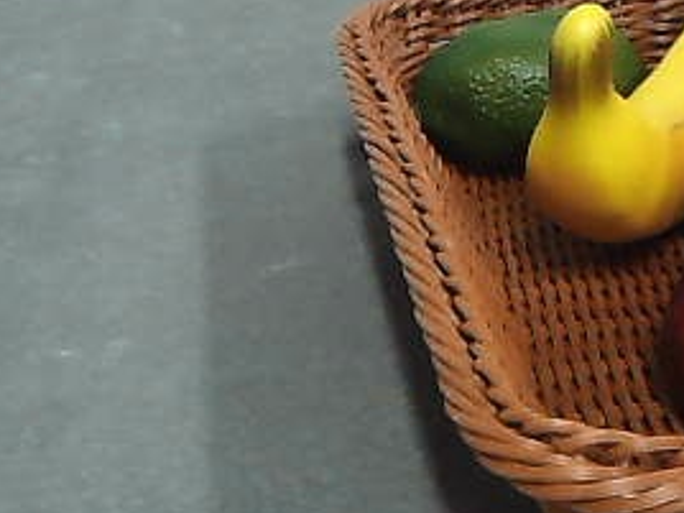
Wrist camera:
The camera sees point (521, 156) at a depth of 42.0 cm.
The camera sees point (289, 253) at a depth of 41.4 cm.
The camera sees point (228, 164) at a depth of 48.0 cm.
